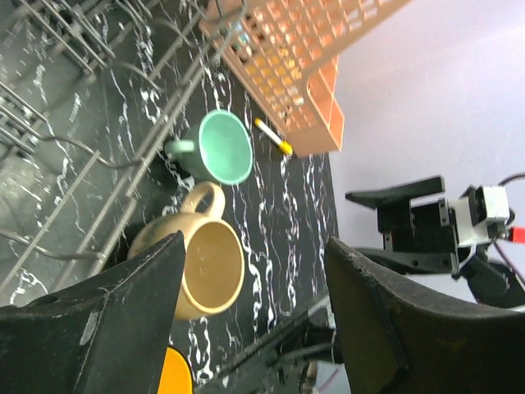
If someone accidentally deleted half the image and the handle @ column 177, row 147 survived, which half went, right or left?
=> Right.
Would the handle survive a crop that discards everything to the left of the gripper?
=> No.
